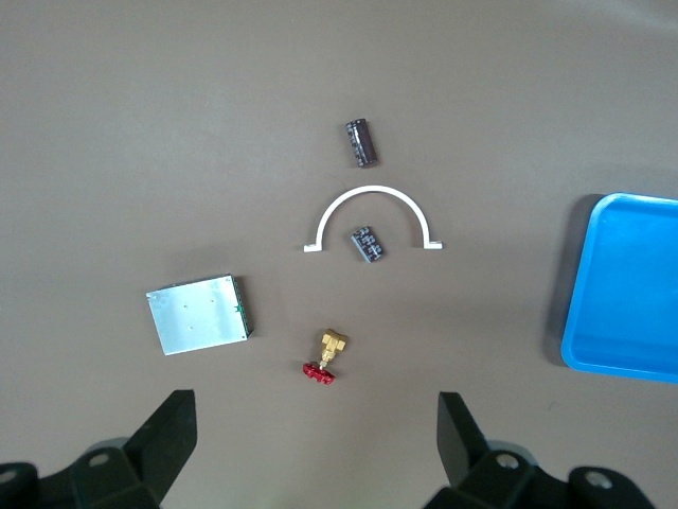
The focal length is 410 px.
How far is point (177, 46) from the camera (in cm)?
57.1
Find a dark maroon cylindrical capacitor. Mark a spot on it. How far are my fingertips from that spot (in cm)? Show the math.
Where the fingertips would meet: at (316, 414), depth ~ 16.4 cm
Dark maroon cylindrical capacitor: at (358, 133), depth ~ 56.0 cm
Ahead = object depth - fingertip depth = 56.0 - 16.4 = 39.6 cm
Right of the fingertips ~ 3.2 cm
Down from the fingertips ~ -23.4 cm
Total distance = sqrt(ahead**2 + right**2 + down**2) = sqrt(39.6**2 + 3.2**2 + (-23.4)**2) = 46.1 cm
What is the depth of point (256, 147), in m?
0.592
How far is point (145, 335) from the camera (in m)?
0.644
